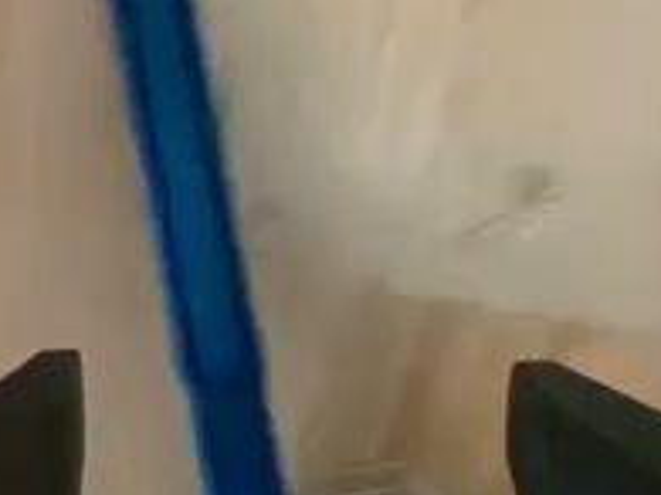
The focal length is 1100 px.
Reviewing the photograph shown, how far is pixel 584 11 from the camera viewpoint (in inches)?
5.58

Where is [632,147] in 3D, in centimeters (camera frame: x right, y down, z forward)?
(3.7, -1.3, 14.2)

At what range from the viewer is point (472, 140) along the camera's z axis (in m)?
0.14

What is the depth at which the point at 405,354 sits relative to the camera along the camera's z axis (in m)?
0.14

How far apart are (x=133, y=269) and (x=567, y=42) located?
61 millimetres

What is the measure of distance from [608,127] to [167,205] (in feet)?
0.19

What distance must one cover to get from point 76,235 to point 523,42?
0.06 meters

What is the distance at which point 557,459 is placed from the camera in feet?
0.32

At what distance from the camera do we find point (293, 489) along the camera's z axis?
0.14 metres

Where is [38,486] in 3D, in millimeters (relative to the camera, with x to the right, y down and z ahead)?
(-23, 19, 85)

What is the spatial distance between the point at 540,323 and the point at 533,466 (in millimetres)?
39

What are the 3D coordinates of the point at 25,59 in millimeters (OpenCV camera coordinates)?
(-38, -23, 132)

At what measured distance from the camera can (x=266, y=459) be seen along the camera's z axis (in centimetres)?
12.3

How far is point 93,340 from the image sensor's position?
5.22 inches

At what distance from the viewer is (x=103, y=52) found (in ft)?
0.44

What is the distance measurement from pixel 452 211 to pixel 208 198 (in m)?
0.03

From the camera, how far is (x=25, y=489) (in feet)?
0.26

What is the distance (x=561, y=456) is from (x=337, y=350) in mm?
44
